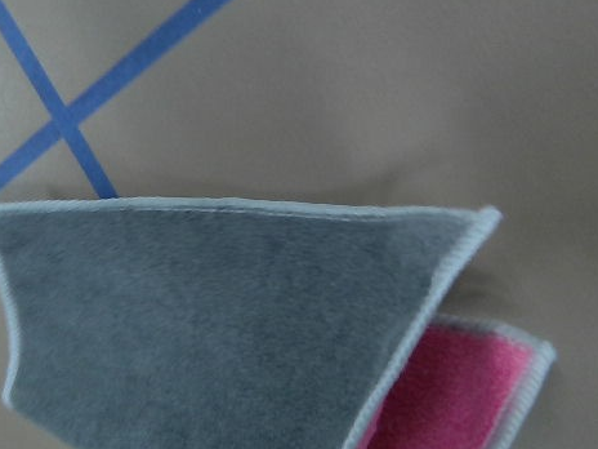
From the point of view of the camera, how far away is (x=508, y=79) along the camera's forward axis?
199mm

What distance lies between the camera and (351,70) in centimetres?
21.6

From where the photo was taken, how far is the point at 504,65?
0.199 meters

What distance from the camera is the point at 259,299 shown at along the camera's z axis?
245 mm

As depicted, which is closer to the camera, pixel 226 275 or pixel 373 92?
pixel 373 92

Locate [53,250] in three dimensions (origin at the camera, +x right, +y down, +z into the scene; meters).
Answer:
(-0.119, 0.013, 0.283)

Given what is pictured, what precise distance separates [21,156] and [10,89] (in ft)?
0.104

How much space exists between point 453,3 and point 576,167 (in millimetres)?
67

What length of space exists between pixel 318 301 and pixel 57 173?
0.138 m

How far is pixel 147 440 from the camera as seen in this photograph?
0.272 meters

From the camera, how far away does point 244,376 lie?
0.245m

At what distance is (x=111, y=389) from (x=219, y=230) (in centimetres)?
9.6

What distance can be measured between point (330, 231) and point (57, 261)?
13.9cm

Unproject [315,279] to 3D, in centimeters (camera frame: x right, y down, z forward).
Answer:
(0.6, 2.2, 23.9)

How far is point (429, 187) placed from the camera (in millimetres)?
217

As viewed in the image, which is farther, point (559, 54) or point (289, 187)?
point (289, 187)

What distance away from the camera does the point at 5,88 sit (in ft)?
0.894

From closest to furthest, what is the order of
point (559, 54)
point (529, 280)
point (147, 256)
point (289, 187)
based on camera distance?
point (559, 54)
point (529, 280)
point (289, 187)
point (147, 256)

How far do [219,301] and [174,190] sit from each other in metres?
0.051

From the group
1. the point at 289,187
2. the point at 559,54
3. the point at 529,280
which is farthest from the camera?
the point at 289,187

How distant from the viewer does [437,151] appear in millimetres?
213

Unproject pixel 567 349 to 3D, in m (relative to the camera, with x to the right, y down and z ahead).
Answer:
(0.094, 0.044, 0.215)

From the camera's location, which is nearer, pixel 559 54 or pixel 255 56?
pixel 559 54
